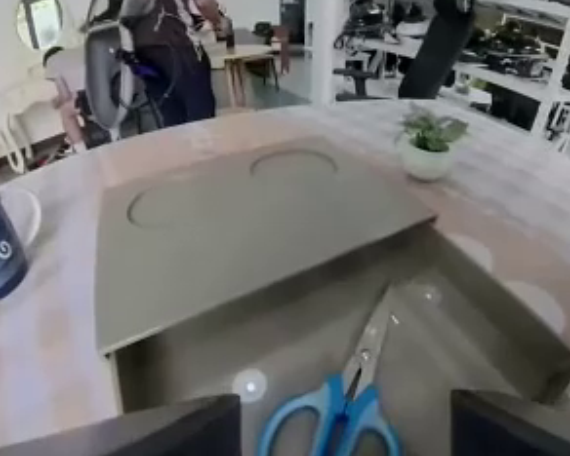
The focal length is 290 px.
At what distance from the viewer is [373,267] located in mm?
225

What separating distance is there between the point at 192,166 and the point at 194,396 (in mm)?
207

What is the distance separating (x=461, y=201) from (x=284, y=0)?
6373mm

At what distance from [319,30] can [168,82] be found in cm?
182.8

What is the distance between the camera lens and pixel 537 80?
1.258 metres

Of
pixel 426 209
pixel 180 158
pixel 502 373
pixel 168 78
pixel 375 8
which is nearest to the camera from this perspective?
pixel 502 373

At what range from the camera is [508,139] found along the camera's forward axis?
47.9 cm

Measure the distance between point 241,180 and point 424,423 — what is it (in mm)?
231

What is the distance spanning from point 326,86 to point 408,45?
3.332 feet

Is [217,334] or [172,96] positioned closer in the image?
[217,334]

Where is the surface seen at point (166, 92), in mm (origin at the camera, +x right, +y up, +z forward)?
(-554, 617, 1307)

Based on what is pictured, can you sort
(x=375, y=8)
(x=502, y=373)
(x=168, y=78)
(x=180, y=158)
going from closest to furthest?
(x=502, y=373) < (x=180, y=158) < (x=168, y=78) < (x=375, y=8)

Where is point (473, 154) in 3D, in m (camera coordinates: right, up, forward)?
(0.298, 0.126, 0.408)

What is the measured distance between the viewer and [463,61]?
1.388 meters

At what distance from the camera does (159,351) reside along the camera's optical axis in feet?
0.601

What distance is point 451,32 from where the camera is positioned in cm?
97.8

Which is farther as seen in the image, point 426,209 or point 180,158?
point 180,158

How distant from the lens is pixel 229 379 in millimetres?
167

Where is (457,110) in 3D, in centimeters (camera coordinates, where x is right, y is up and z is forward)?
(41.7, 30.7, 63.0)

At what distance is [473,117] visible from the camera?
1.894ft

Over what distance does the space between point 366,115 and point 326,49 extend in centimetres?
238.5

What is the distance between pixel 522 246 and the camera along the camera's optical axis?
0.774ft

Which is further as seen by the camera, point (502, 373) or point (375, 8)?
point (375, 8)
